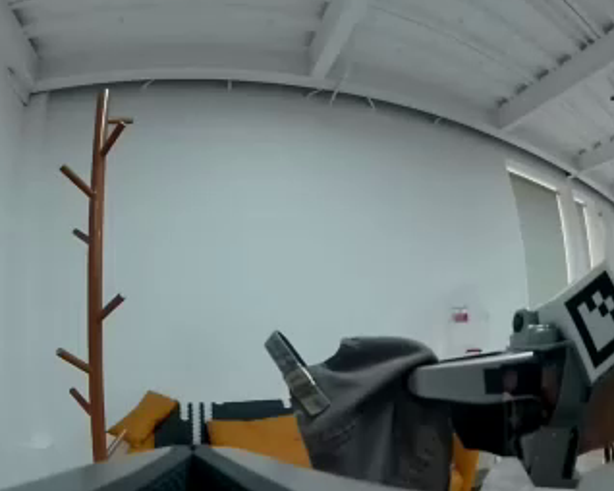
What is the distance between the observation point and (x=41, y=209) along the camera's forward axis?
1139 millimetres

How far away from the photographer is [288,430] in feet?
4.41

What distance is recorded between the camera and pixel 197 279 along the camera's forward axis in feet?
4.74

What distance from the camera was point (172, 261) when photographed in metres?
1.41

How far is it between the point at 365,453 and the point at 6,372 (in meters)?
1.76

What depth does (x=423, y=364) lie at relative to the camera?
0.26 meters

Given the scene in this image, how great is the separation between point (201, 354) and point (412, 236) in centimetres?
154.2

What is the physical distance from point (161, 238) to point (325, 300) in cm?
98.3

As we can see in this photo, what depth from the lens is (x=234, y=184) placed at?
164.0 cm

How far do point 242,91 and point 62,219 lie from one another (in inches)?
52.65

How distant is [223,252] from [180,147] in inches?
25.84

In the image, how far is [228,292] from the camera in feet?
4.92

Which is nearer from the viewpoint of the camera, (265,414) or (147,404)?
(147,404)

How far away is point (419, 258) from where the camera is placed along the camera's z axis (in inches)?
81.33

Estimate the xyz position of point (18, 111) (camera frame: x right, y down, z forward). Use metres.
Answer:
(-1.460, -0.876, 1.067)

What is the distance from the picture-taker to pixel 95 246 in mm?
479

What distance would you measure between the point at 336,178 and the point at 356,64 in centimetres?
85.0

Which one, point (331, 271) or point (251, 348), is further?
point (331, 271)

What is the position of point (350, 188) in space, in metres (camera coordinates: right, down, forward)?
(0.273, -0.353, 1.947)

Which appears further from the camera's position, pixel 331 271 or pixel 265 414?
pixel 331 271

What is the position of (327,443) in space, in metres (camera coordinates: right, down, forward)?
(0.028, 0.159, 0.215)
